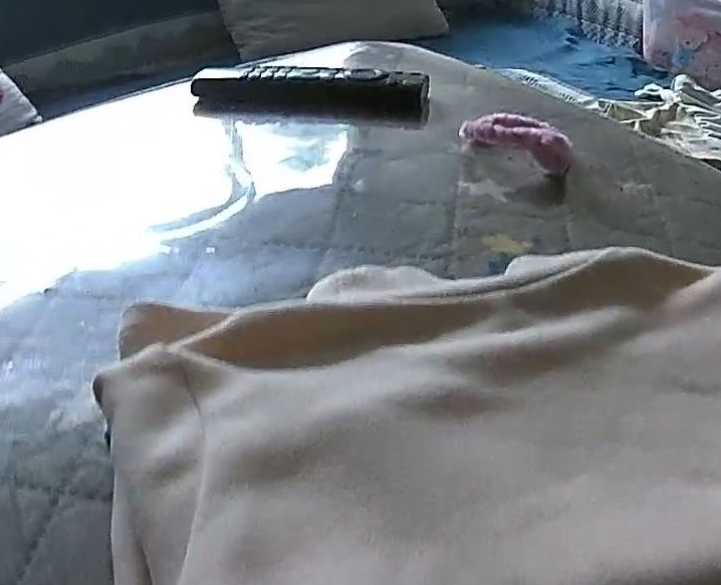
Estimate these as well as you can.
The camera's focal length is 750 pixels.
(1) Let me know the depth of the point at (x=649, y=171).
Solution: 43.1 centimeters
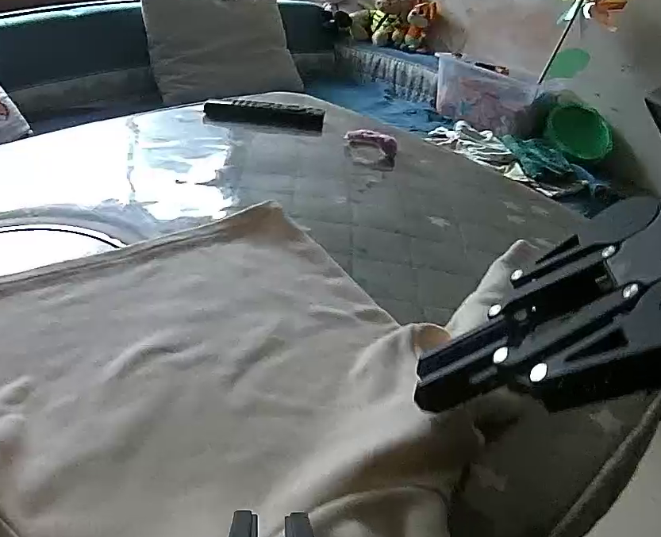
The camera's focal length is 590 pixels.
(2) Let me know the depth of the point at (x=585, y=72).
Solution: 181.8 centimeters
